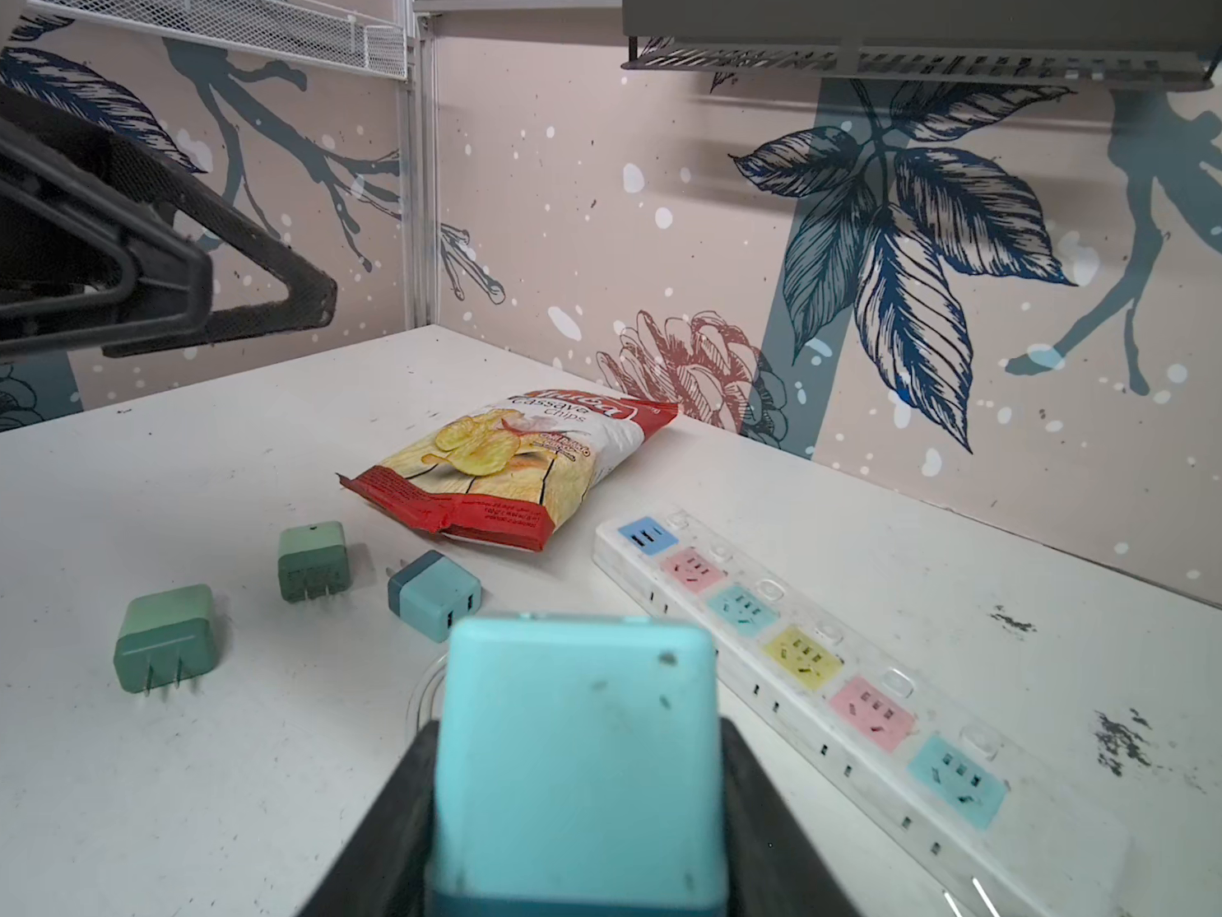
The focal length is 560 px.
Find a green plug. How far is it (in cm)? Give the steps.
Location: (165, 648)
Opposite edges: (155, 594), (174, 682)
Apparent size = √((174 - 155)² + (682 - 594)²) = 90 px
True size ≈ 4.9 cm
Depth = focal length · true size / apparent size = 560 · 4.9 / 90 = 30.5 cm
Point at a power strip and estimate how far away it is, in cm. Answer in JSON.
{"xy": [1027, 854], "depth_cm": 23.8}
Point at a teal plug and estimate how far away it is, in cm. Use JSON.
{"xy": [434, 593], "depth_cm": 34.0}
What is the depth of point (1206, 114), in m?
0.417
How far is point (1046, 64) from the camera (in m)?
0.352
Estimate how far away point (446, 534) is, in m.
0.431
